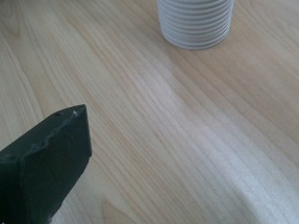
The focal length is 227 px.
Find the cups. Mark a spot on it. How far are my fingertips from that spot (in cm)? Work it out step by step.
Where the fingertips would meet: at (198, 111), depth ~ 11.2 cm
Cups: at (196, 9), depth ~ 18.2 cm
Ahead = object depth - fingertip depth = 18.2 - 11.2 = 7.0 cm
Right of the fingertips ~ 0.4 cm
Down from the fingertips ~ -7.8 cm
Total distance = sqrt(ahead**2 + right**2 + down**2) = sqrt(7.0**2 + 0.4**2 + (-7.8)**2) = 10.5 cm
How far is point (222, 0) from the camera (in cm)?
18.3
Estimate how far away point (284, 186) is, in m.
0.153
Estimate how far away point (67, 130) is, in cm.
7.3
